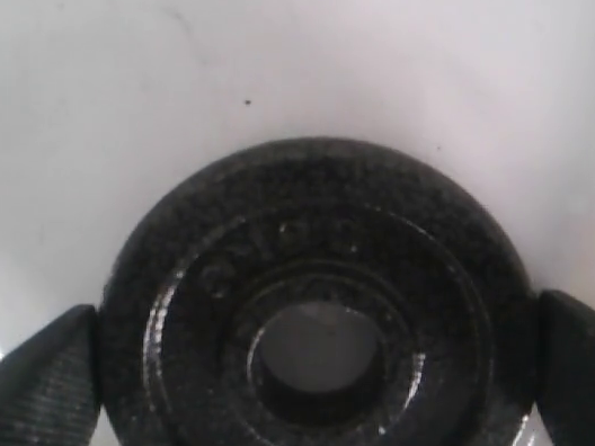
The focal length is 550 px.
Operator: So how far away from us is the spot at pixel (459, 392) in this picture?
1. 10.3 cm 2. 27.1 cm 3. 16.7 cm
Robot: 1.
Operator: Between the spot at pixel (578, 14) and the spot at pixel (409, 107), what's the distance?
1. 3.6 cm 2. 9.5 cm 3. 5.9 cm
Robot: 1.
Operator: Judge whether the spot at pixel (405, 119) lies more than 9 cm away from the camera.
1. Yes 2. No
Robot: 1.
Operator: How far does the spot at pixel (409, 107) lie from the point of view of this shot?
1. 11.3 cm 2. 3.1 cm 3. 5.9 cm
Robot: 1.
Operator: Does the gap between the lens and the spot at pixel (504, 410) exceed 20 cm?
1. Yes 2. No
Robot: 2.
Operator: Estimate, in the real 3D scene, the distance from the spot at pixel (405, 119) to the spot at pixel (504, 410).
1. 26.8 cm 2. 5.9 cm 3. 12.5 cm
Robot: 2.
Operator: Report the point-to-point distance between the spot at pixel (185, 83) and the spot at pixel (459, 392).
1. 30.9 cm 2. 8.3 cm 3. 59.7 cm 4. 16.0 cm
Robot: 2.
